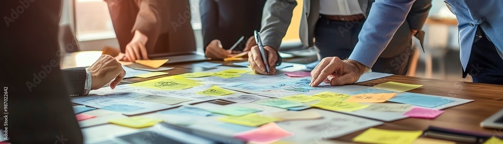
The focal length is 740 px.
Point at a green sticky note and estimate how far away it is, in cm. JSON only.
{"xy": [136, 122], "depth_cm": 122.9}
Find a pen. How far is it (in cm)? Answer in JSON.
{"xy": [261, 51], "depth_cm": 181.7}
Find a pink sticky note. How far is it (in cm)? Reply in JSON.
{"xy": [423, 113], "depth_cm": 128.9}
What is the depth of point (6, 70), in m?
1.017
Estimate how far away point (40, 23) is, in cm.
101.0
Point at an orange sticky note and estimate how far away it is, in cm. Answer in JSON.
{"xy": [370, 97], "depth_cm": 142.3}
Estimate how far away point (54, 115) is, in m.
1.028
